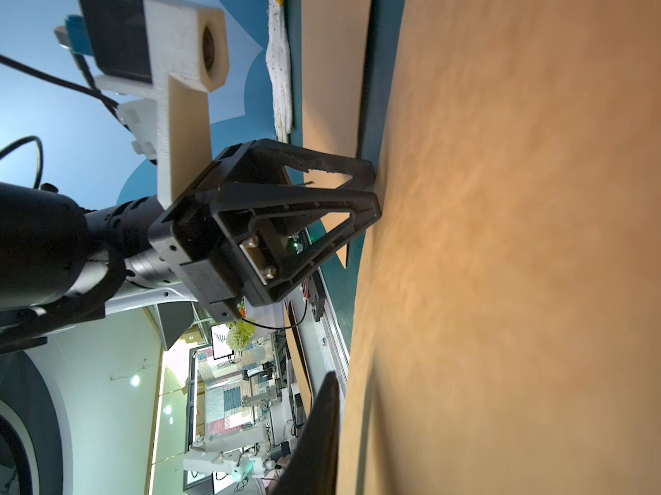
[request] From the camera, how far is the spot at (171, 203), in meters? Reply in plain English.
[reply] From the lens, the spot at (171, 203) is about 0.13 m away.
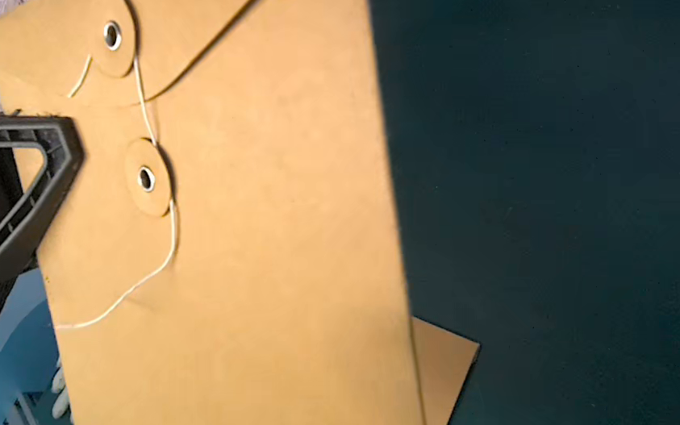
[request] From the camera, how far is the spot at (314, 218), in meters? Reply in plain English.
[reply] From the lens, the spot at (314, 218) is about 0.14 m away.
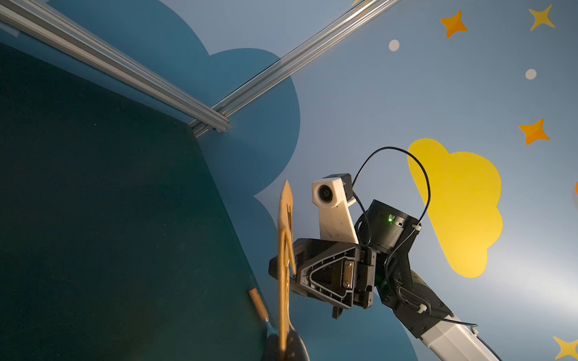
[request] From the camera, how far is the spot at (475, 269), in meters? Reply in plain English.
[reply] From the lens, the spot at (475, 269) is about 0.57 m away.
